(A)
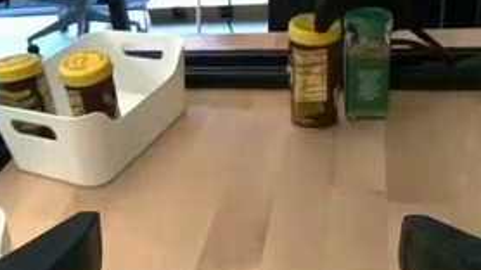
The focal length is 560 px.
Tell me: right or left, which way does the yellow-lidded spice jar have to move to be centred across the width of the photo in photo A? Right
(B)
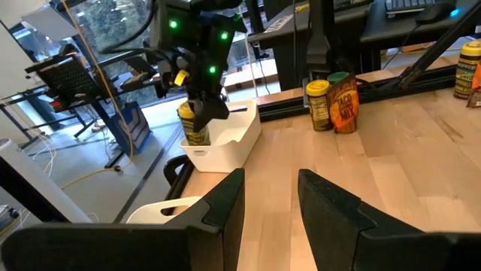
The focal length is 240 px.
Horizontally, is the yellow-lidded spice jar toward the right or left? Right
